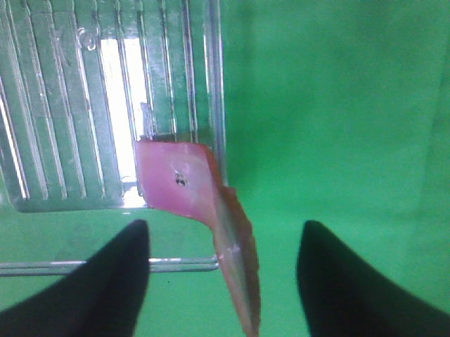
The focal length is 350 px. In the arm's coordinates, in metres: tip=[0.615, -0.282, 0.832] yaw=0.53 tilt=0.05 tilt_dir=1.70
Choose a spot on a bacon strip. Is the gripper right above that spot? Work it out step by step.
Bacon strip: at (190, 185)
Where the gripper would land: (219, 168)
Offset right in the picture ≈ -0.016 m
Offset up in the picture ≈ -0.005 m
Picture right, in the arm's axes = (cos(yaw), sin(yaw)) = (cos(0.53), sin(0.53)) = (0.863, 0.506)
Picture up, in the arm's axes = (-sin(yaw), cos(yaw)) = (-0.506, 0.863)
Move = offset right × picture right + offset up × picture up = -0.016 × (0.863, 0.506) + (-0.005) × (-0.506, 0.863) = (-0.011, -0.012) m
Goal = tip + move = (0.615, -0.282) + (-0.011, -0.012) = (0.604, -0.294) m
Length of the move = √((-0.011)² + (-0.012)²) = 0.016 m
Lined up (within 0.02 m)? 0.016 < 0.02, so yes
